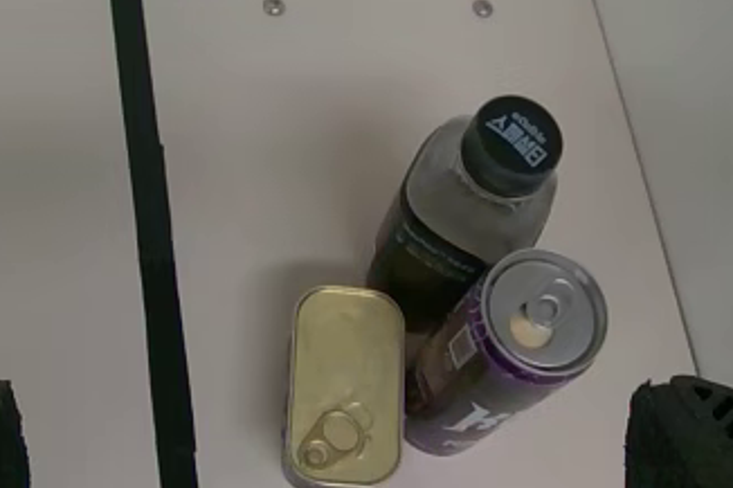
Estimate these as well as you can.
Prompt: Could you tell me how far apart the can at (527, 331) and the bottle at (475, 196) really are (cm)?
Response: 6.7 centimetres

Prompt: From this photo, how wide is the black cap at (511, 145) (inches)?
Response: 1.5 inches

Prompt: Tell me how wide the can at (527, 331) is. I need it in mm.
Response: 51 millimetres

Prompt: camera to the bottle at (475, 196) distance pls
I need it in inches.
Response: 14.9 inches

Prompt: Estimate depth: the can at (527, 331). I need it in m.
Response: 0.352 metres

